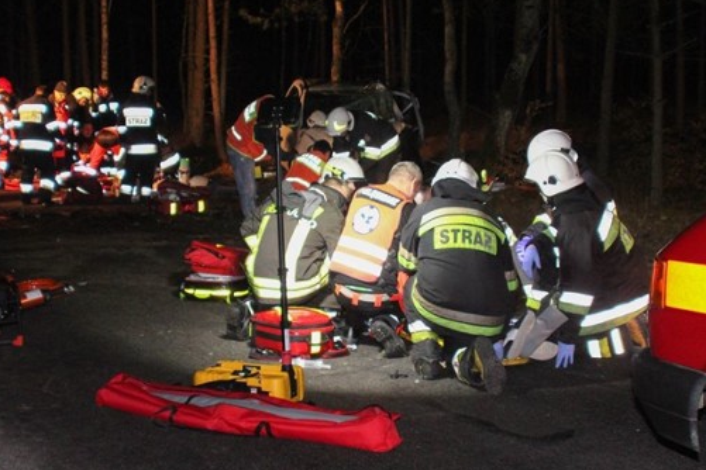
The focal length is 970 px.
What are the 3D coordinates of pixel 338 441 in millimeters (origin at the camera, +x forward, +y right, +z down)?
(5198, -76, 1101)

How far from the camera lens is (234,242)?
12472 mm

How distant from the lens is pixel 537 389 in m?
6.40

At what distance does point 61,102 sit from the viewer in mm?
17415

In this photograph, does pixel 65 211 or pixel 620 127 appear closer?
pixel 65 211

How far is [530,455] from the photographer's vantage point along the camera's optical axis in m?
5.19

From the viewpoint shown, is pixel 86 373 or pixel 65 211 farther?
pixel 65 211

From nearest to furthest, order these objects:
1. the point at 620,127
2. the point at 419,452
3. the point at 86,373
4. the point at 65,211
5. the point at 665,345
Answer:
the point at 665,345 < the point at 419,452 < the point at 86,373 < the point at 65,211 < the point at 620,127

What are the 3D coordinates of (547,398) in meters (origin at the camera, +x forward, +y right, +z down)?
(6.19, 1.23, 1.04)

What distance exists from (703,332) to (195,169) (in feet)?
65.8

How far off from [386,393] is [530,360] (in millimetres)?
1293

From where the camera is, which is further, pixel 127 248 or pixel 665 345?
pixel 127 248

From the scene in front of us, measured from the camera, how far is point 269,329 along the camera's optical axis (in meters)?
7.12

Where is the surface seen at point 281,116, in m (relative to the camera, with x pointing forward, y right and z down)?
(6.39, -0.48, -0.79)

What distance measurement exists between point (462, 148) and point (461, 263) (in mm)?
19732

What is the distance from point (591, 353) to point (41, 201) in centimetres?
1116

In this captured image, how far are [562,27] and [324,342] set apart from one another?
25262 millimetres

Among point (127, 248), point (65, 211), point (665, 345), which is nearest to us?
point (665, 345)

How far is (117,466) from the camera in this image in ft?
16.4

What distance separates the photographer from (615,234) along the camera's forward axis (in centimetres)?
680

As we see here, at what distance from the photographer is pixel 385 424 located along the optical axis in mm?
5224

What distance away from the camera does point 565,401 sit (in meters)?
6.13

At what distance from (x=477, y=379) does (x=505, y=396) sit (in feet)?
0.70
